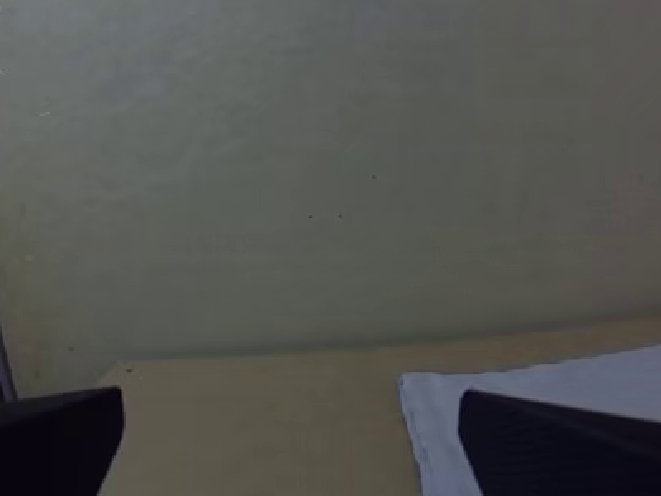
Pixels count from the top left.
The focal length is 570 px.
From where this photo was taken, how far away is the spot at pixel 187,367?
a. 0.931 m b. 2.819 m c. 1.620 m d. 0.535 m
d
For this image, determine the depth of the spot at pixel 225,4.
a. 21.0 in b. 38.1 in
a
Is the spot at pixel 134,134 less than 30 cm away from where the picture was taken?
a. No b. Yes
a
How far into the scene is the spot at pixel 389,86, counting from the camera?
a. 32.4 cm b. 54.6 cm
b
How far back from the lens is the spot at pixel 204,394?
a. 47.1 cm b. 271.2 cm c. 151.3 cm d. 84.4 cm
a
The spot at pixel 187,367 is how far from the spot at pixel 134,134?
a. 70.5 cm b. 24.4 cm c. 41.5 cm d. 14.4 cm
b
